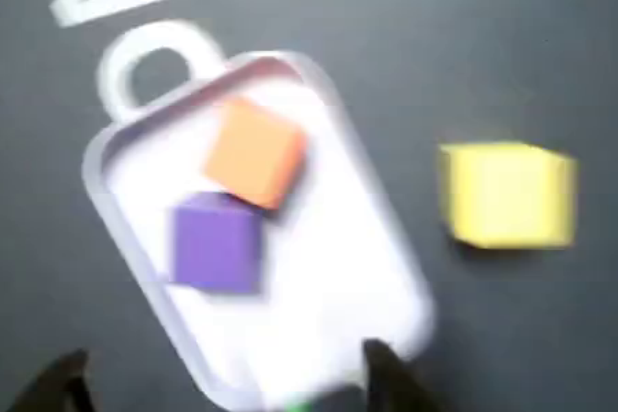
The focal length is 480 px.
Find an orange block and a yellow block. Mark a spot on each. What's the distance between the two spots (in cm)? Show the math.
Orange block: pixel (256, 151), depth ≈ 14.6 cm
Yellow block: pixel (507, 192), depth ≈ 13.3 cm
Offset in the image plane ≈ 7.2 cm
Depth offset = 14.6 − 13.3 = 1.3 cm
Straight-line distance = √(offset in the image plane² + depth offset²) = √(7.2² + 1.3²) = 7.3 cm
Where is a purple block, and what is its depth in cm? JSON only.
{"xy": [216, 245], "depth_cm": 15.1}
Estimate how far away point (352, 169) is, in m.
0.16
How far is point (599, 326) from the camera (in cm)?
16.0
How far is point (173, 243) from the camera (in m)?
0.15
